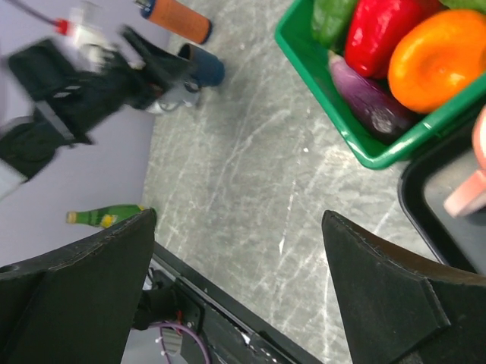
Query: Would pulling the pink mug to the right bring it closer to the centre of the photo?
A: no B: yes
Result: A
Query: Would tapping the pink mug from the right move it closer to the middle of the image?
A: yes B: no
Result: A
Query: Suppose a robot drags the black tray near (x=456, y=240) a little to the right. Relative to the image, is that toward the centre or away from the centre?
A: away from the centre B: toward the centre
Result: A
